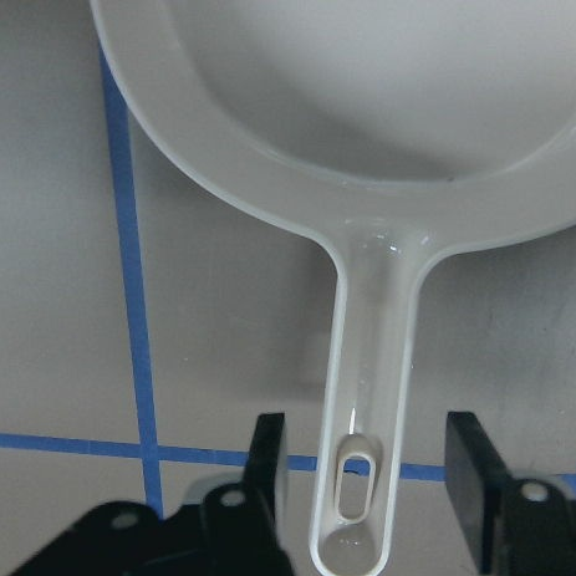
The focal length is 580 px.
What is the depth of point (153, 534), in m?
0.105
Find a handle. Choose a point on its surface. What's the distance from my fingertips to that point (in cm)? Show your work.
Where the fingertips would meet: at (369, 438), depth ≈ 15.9 cm
Handle: at (382, 268), depth ≈ 20.7 cm
Forward = object depth - fingertip depth = 20.7 - 15.9 = 4.8 cm
Right of the fingertips ≈ 0.8 cm
Down from the fingertips ≈ -4.9 cm
Distance = √(forward² + right² + down²) = √(4.8² + 0.8² + (-4.9)²) = 6.9 cm
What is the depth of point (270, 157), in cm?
24.8
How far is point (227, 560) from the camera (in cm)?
8.5
